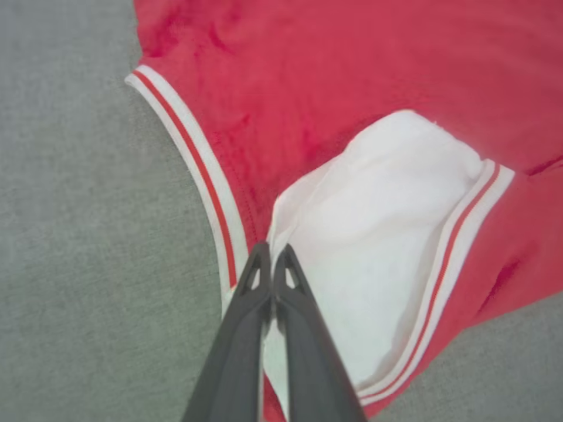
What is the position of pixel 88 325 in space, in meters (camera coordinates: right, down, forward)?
(-0.098, 0.058, 0.143)

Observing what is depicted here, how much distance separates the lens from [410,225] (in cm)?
14.1

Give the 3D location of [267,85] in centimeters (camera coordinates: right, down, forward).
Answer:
(-0.8, -7.0, 15.6)

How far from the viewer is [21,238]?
5.86 inches

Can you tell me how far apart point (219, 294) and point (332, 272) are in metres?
0.058

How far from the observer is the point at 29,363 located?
141 mm

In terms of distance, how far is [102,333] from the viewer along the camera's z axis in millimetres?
143

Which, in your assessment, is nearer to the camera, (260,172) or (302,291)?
(302,291)

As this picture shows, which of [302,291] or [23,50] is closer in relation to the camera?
[302,291]

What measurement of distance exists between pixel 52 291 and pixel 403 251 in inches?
7.07

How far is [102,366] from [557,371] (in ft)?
0.783

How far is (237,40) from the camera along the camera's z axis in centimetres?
15.7

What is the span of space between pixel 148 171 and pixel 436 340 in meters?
0.168

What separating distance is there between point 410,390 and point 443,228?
84 millimetres

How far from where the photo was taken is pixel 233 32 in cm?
15.7

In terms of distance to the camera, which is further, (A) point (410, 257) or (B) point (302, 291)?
(A) point (410, 257)

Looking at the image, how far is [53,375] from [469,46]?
0.293 metres

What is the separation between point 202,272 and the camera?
0.481 feet

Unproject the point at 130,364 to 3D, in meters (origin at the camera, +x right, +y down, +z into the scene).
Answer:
(-0.075, 0.077, 0.142)

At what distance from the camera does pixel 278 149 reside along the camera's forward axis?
15.2 centimetres

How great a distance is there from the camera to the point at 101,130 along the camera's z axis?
0.157m
